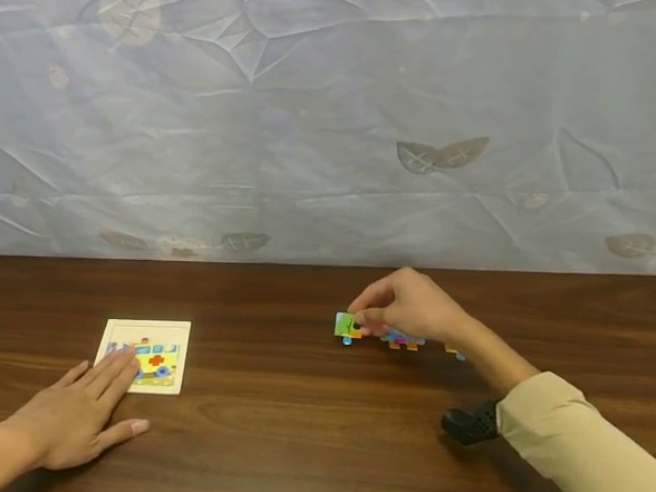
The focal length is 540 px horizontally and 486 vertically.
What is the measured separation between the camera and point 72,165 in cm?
58.3

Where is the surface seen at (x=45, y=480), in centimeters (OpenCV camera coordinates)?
(-27.9, 26.4, 50.6)

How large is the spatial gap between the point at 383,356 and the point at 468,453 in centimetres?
13.4

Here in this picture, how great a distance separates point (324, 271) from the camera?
2.581 feet

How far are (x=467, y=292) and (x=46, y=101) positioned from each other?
60.5cm

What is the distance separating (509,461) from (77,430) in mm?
425

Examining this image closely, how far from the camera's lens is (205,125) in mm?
548

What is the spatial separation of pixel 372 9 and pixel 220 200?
0.294 m

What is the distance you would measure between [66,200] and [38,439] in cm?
32.5

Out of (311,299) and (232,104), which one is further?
(311,299)

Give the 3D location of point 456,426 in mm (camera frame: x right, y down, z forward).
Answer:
(112, 185, 562)

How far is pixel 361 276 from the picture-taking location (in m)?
0.787

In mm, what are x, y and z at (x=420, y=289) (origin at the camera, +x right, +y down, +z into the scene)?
(92, 49, 613)

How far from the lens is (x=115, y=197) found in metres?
0.633

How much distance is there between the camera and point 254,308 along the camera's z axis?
713 millimetres

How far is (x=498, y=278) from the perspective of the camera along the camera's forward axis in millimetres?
828

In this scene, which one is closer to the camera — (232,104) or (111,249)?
(232,104)

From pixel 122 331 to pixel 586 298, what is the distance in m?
0.600

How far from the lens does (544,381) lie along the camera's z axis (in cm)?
51.7

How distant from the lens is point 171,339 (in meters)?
0.656
